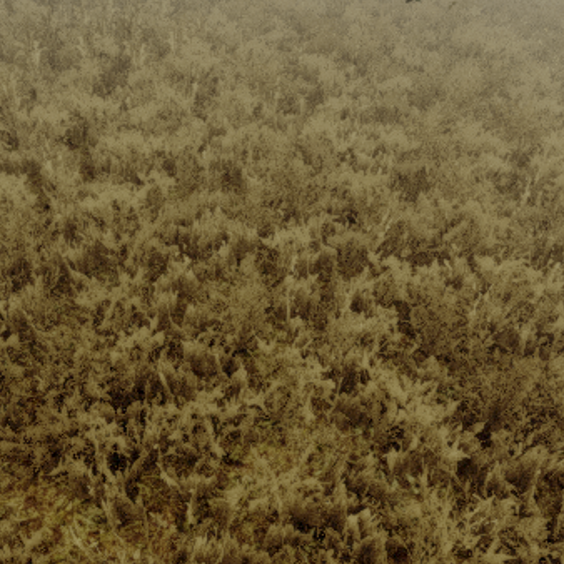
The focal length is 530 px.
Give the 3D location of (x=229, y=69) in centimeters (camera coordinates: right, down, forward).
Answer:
(-81, -311, 772)

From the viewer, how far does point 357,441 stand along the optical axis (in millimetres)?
3799

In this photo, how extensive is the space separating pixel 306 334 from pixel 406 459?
1.15 meters

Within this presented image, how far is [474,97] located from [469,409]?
5378mm

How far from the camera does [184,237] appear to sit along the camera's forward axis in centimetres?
504

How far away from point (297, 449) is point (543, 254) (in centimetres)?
347

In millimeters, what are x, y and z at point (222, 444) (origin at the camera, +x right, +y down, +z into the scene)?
(-420, 1099, 3600)

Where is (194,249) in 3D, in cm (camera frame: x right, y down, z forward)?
(-86, -31, 505)

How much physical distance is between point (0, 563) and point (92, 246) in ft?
8.48

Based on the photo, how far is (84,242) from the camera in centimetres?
449

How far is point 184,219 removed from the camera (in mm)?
5070

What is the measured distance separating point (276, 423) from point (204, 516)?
2.74 ft

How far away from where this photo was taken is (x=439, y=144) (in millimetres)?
6697

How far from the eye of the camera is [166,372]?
12.1 ft

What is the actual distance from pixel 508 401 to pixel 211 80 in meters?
6.10

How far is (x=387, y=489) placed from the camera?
3388mm

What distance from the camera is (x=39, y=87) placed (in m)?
6.89

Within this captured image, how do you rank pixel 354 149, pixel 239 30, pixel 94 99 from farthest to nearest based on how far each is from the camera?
1. pixel 239 30
2. pixel 354 149
3. pixel 94 99

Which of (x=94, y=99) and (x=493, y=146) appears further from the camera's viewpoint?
(x=493, y=146)

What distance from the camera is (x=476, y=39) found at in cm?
924

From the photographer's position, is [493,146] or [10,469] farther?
[493,146]

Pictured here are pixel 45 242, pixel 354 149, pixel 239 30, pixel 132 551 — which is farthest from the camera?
pixel 239 30

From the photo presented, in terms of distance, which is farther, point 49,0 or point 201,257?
point 49,0
